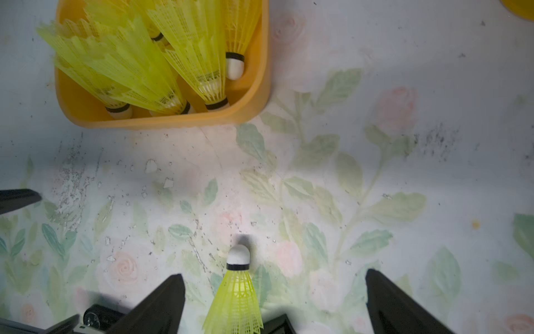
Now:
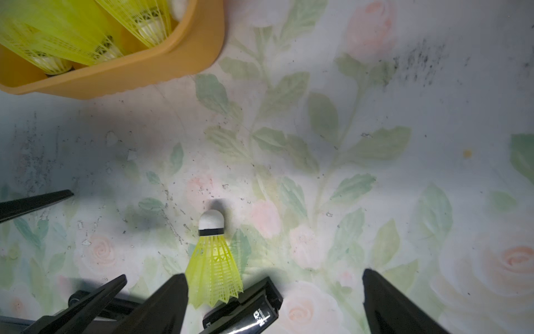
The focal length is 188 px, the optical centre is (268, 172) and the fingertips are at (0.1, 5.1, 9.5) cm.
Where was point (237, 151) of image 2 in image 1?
[268, 194]
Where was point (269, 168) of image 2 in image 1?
[296, 213]
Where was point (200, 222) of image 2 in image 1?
[230, 257]
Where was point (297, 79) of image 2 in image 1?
[328, 139]
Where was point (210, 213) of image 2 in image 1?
[239, 249]
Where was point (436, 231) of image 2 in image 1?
[446, 291]
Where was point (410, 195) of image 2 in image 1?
[423, 254]
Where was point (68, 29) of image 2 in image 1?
[145, 85]
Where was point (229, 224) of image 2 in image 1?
[253, 259]
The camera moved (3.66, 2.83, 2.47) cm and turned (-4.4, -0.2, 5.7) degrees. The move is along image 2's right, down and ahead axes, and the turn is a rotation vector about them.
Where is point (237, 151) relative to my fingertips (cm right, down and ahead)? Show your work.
In image 1: (268, 194)
Lens distortion: small
With the camera's turn undone = (268, 194) rotated by (4.4, 0.2, -5.7) degrees = (270, 179)
Shift in x = 270 − 237 = 33 px
Pixels from centre = 270 − 268 = 2 px
Depth = (focal length × move right − pixels from centre × move ahead) / shift = (188 × 3.66 − 2 × 2.47) / 33 = (688.08 − 4.94) / 33 = 683.14 / 33 = 20.7 cm
Right of the camera = (x − centre x) × depth / focal length = (237 − 268) × 20.7 / 188 = -3.4 cm
Down from the camera = (y − centre y) × depth / focal length = (151 − 172) × 20.7 / 188 = -2.3 cm
From the fingertips = (right, down, depth) − fingertips = (-3.4, -2.3, 20.7) − (0.1, 5.1, 9.5) = (-3.5, -7.4, 11.2) cm
Between the fingers? no
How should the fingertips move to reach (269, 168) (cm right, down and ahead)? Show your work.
In image 1: (296, 213)
Lens distortion: small
With the camera's turn undone = (296, 213) rotated by (4.4, 0.2, -5.7) degrees = (299, 195)
Shift in x = 299 − 269 = 30 px
Pixels from centre = 299 − 268 = 31 px
Depth = (focal length × move right − pixels from centre × move ahead) / shift = (188 × 3.66 − 31 × 2.47) / 30 = (688.08 − 76.57) / 30 = 611.51 / 30 = 20.4 cm
Right of the camera = (x − centre x) × depth / focal length = (269 − 268) × 20.4 / 188 = 0.1 cm
Down from the camera = (y − centre y) × depth / focal length = (168 − 172) × 20.4 / 188 = -0.4 cm
From the fingertips = (right, down, depth) − fingertips = (0.1, -0.4, 20.4) − (0.1, 5.1, 9.5) = (0.0, -5.5, 10.9) cm
Between the fingers? no
